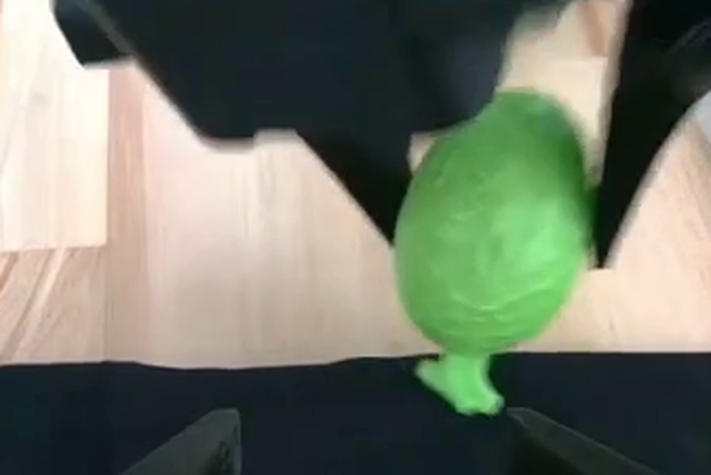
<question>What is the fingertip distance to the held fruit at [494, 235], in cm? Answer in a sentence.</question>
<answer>The separation between the fingertips and the held fruit at [494, 235] measures 6.9 centimeters.</answer>
